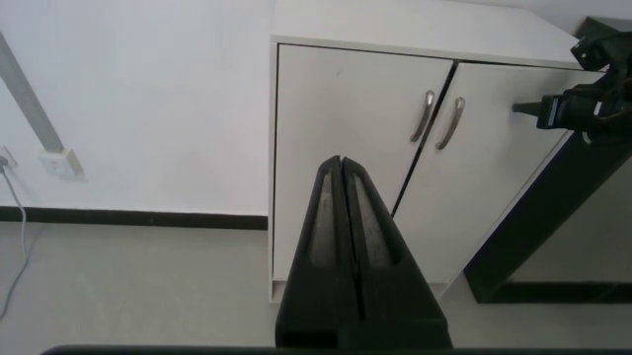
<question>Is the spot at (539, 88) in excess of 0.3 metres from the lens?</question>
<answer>Yes.</answer>
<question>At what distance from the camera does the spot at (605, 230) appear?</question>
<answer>~0.750 metres.</answer>
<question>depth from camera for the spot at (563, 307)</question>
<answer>~1.012 metres.</answer>
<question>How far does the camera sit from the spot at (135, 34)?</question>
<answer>~0.654 metres.</answer>
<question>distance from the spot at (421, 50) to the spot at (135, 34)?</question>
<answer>~0.569 metres.</answer>
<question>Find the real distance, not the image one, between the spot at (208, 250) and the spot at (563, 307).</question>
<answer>~1.130 metres.</answer>
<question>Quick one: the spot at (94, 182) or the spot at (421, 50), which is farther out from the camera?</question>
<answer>The spot at (94, 182).</answer>
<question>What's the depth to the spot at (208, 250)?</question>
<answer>~1.005 metres.</answer>
